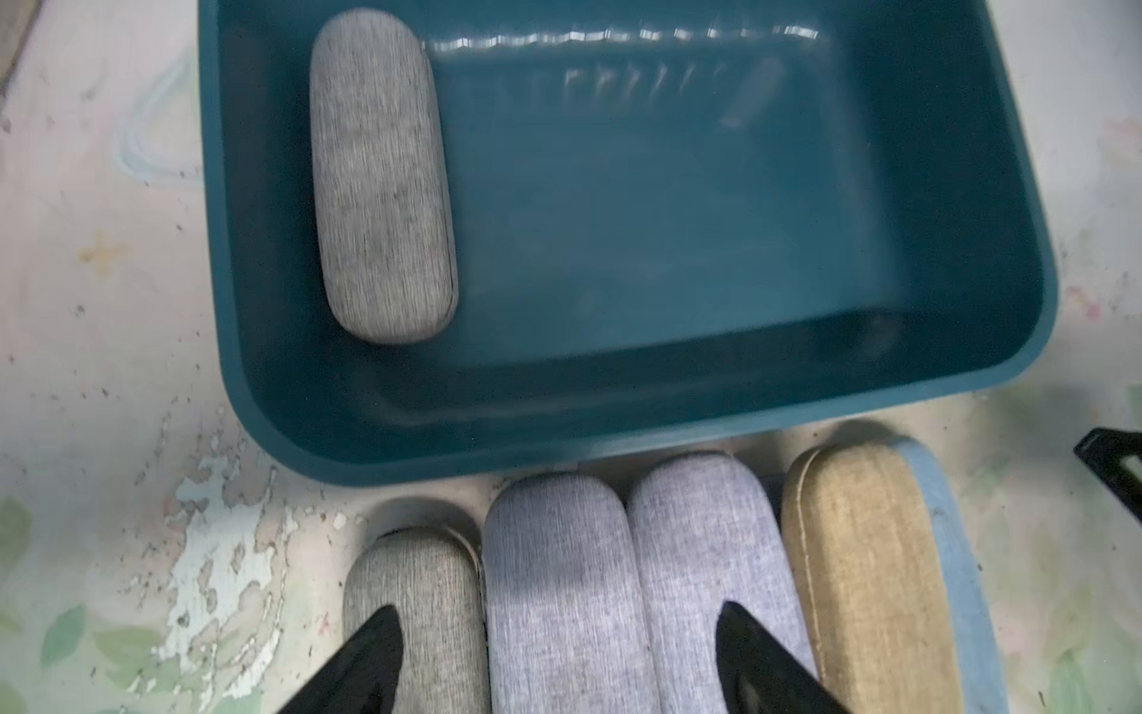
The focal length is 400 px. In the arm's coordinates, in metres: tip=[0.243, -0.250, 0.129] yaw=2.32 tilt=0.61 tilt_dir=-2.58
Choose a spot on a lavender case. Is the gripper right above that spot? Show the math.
Lavender case: pixel (556, 538)
Spot straight below the gripper: (540, 539)
Offset right in the picture: about 0.007 m
Offset up in the picture: about 0.000 m
Picture right, in the arm's axes = (cos(yaw), sin(yaw)) = (cos(2.32), sin(2.32)) = (-0.681, 0.732)
Picture up, in the arm's axes = (-sin(yaw), cos(yaw)) = (-0.732, -0.681)
Move = offset right * picture right + offset up * picture up = 0.007 * (-0.681, 0.732) + 0.000 * (-0.732, -0.681) = (-0.005, 0.005) m
New position = tip + move = (0.243, -0.250) + (-0.005, 0.005) = (0.238, -0.245) m
Length of the move = sqrt((-0.005)^2 + 0.005^2) = 0.007 m
Lined up (within 0.02 m)? 0.007 < 0.02, so yes
